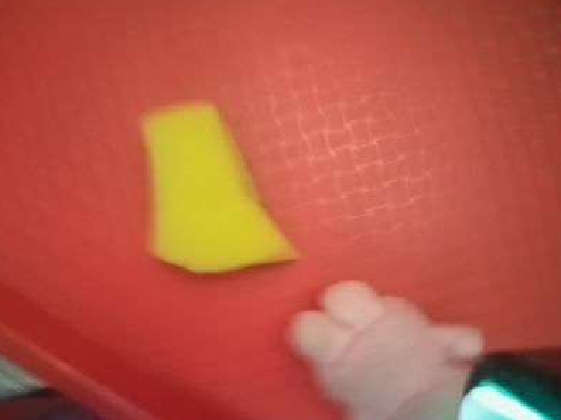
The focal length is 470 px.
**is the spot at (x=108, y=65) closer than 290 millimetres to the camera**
yes

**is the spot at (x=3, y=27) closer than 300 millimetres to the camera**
yes

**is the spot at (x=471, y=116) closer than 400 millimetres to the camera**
yes

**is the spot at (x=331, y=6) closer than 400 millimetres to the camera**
yes

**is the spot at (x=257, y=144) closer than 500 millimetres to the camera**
yes

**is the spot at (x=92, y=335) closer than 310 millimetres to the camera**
yes

